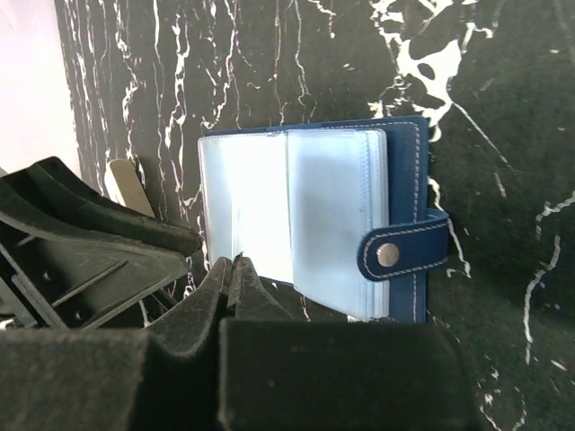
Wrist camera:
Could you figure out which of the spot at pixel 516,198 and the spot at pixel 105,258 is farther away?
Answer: The spot at pixel 105,258.
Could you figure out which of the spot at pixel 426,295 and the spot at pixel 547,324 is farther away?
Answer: The spot at pixel 426,295.
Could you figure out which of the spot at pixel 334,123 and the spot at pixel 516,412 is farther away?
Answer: The spot at pixel 334,123.
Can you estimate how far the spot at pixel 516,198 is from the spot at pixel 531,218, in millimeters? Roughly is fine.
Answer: ~9 millimetres.
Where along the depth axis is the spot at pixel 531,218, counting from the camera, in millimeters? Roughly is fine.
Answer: ~151 millimetres.
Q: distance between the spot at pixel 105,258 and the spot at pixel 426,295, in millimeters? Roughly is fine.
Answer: ~169 millimetres.
